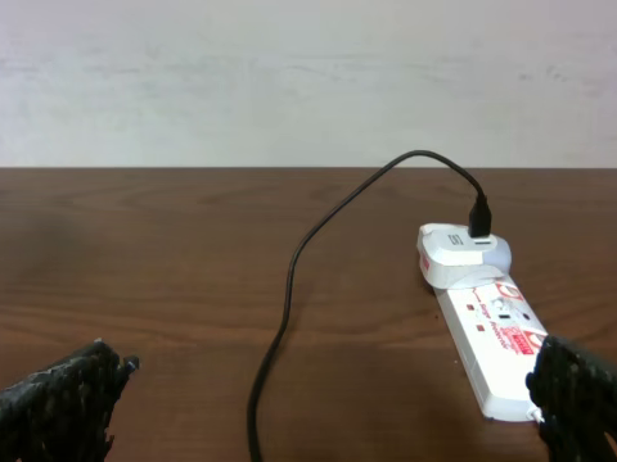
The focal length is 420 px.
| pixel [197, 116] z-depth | 0.590 metres |
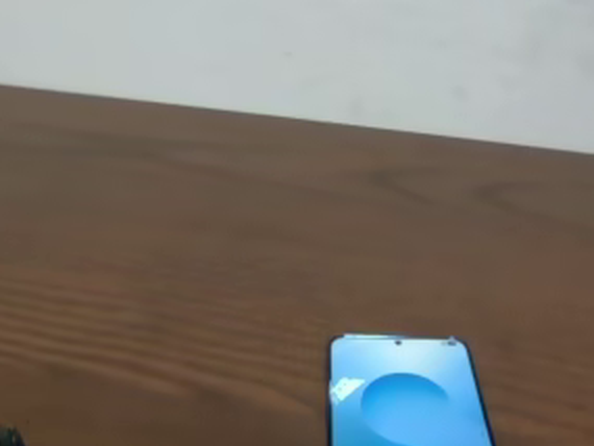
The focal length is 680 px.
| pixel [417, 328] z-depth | 0.382 metres |
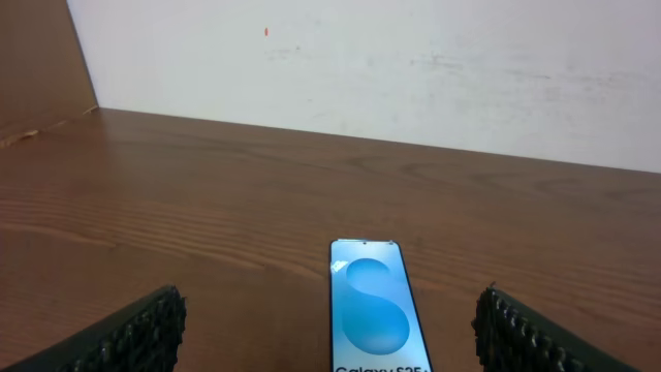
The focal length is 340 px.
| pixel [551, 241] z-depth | 0.396 metres |
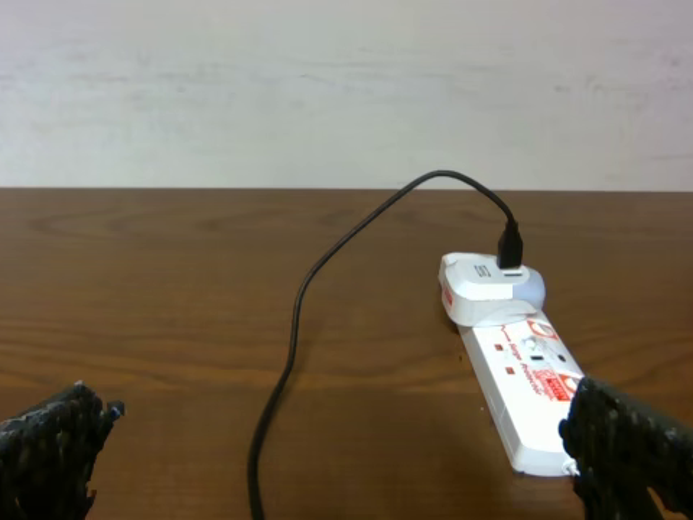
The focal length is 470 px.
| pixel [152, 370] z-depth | 0.335 metres |
